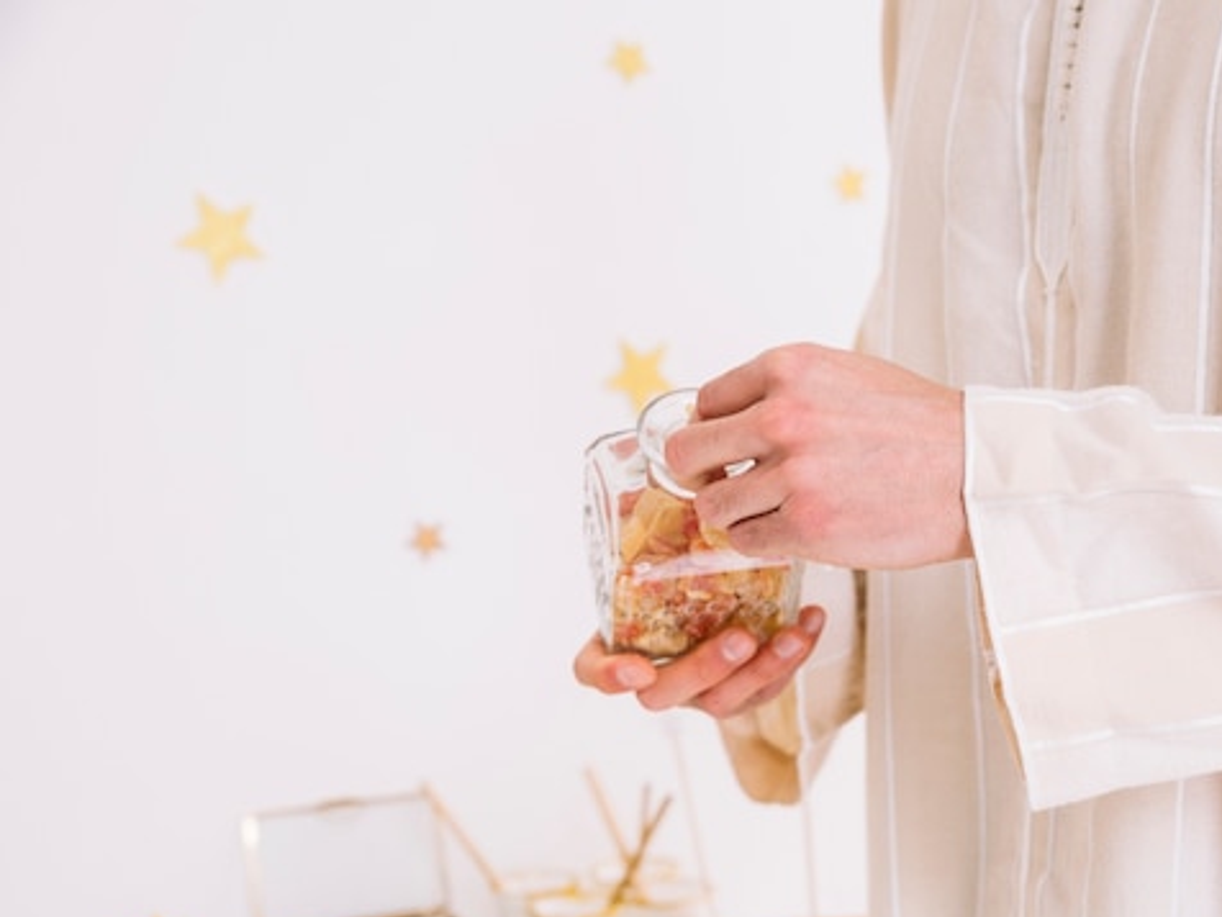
open gripper how much for the jar lid located at 661,432?
Roughly 46 mm.
